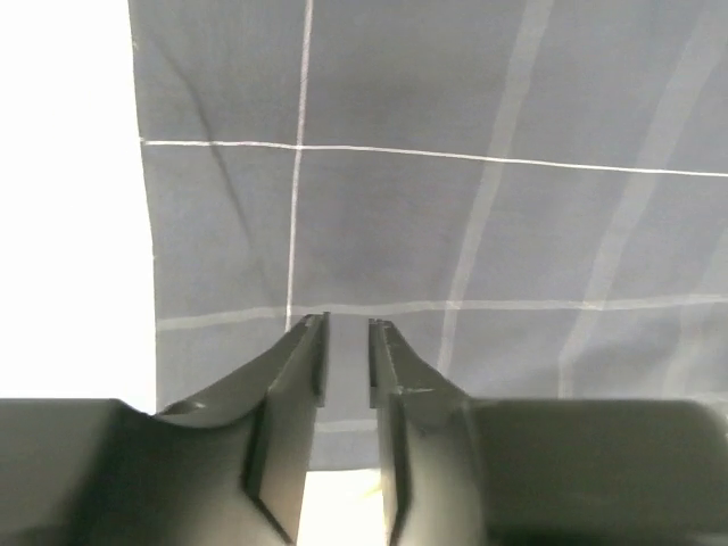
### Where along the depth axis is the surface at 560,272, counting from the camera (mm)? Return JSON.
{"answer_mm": 284}

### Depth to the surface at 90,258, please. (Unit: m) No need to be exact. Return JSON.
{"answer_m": 0.22}

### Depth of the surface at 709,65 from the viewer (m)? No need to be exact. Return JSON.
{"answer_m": 0.24}

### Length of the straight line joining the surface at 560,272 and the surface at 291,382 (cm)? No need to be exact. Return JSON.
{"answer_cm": 23}

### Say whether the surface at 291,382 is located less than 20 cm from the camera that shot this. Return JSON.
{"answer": true}

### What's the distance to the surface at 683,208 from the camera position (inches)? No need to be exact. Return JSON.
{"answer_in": 11}

